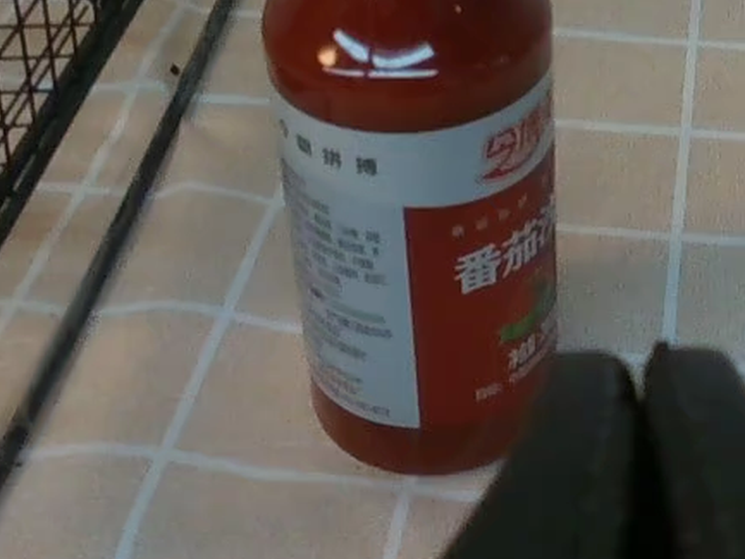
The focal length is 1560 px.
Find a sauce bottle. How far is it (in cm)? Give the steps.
Position in the image: (412, 102)
Edges: (261, 24), (550, 17)
Size in the image = √((550 − 261)² + (24 − 17)²) = 289 px
Actual size ≈ 5.1 cm
Distance = focal length × actual size ÷ size in the image = 1560 × 5.1 ÷ 289 = 27.5 cm
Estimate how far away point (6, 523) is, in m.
0.309
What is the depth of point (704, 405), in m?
0.104
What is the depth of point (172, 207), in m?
0.388
